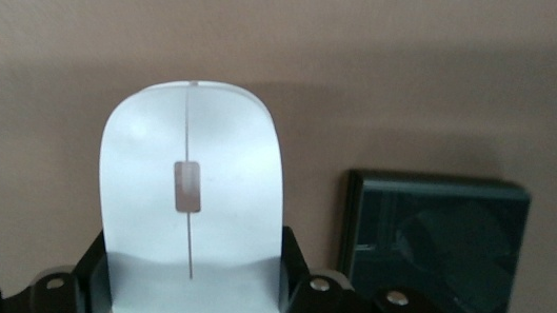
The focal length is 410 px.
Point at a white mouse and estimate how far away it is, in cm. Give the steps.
Position in the image: (193, 182)
Opposite edges: (102, 217), (281, 217)
Apparent size = 281 - 102 = 179 px
True size ≈ 5.6 cm
Distance from the camera = focal length * true size / apparent size = 410 * 5.6 / 179 = 12.8 cm
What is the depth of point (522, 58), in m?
0.172
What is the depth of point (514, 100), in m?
0.175
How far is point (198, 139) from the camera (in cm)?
12.2
